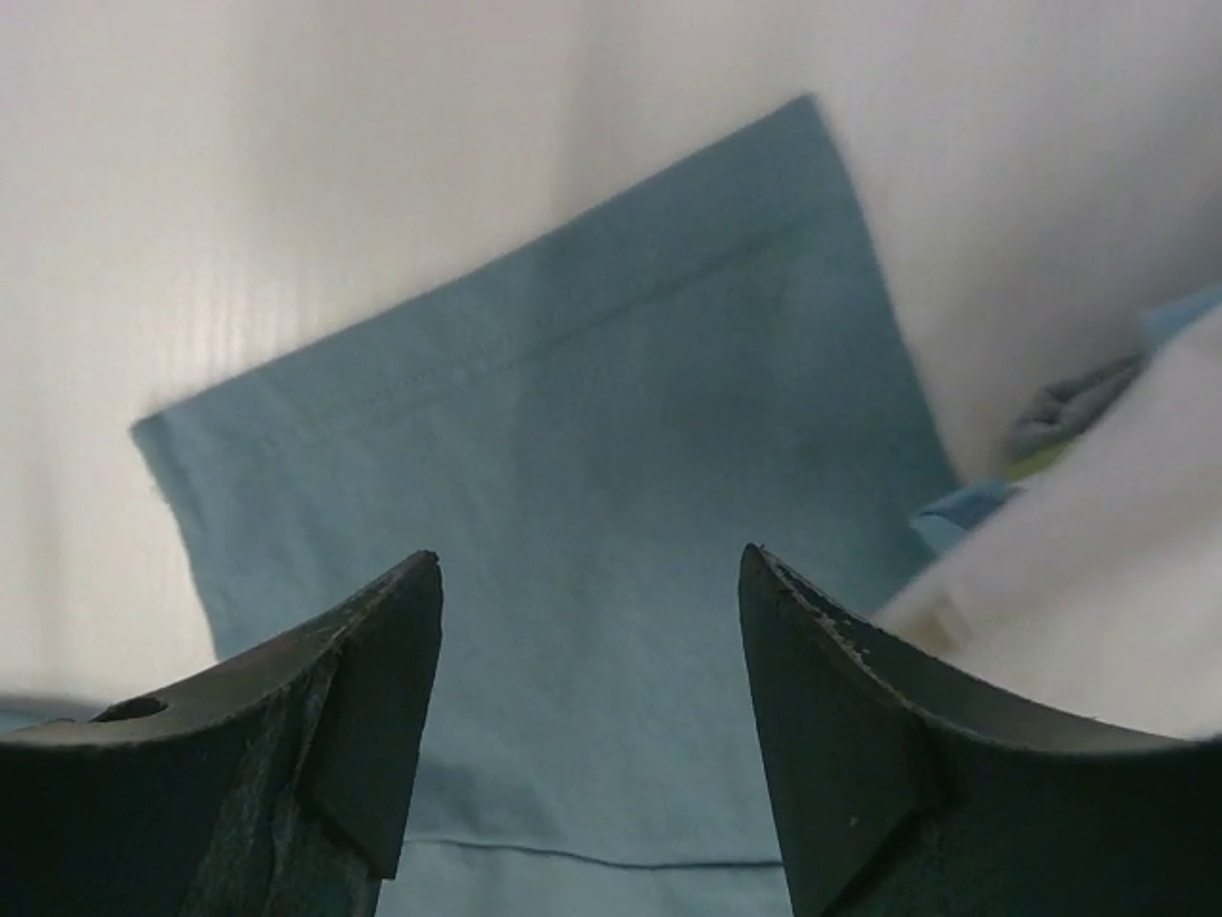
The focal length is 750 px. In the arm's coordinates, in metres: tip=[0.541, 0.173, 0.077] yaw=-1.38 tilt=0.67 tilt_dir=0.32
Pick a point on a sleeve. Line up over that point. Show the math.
Sleeve: at (575, 440)
Where the gripper would land: (611, 512)
Error right in the image ≈ -0.009 m
Error up in the image ≈ 0.018 m
Image right, in the arm's axes = (cos(yaw), sin(yaw)) = (cos(-1.38), sin(-1.38)) = (0.190, -0.982)
Image up, in the arm's axes = (-sin(yaw), cos(yaw)) = (0.982, 0.190)
Move = error right × image right + error up × image up = -0.009 × (0.190, -0.982) + 0.018 × (0.982, 0.190) = (0.016, 0.012) m
Goal = tip + move = (0.541, 0.173) + (0.016, 0.012) = (0.557, 0.185) m
Distance to move = √(0.016² + 0.012²) = 0.02000 m
Lined up to begin with (within 0.02 m)? 0.02000 ≥ 0.02, so no
